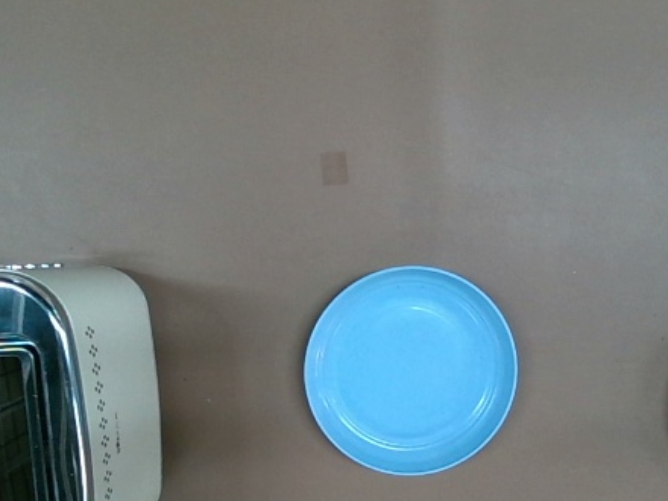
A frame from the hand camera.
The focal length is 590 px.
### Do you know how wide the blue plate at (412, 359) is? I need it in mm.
197mm

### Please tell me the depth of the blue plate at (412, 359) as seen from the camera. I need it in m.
0.558m

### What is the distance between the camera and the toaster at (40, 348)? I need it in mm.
374mm

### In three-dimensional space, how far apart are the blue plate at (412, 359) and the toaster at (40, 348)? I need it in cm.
31.6cm

